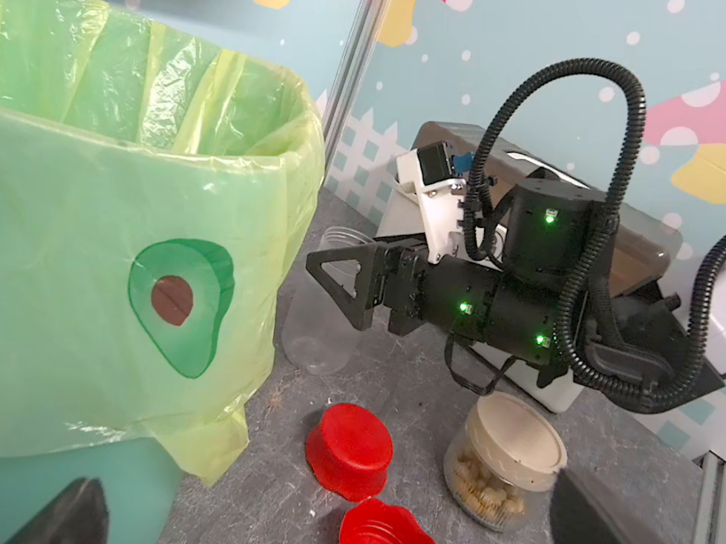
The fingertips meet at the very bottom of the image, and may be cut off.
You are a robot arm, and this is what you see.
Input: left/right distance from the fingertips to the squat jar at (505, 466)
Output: Right by 14.4 centimetres.
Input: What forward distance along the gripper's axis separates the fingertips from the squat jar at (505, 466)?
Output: About 20.6 centimetres.
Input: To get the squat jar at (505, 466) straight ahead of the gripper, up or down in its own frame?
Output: Down.
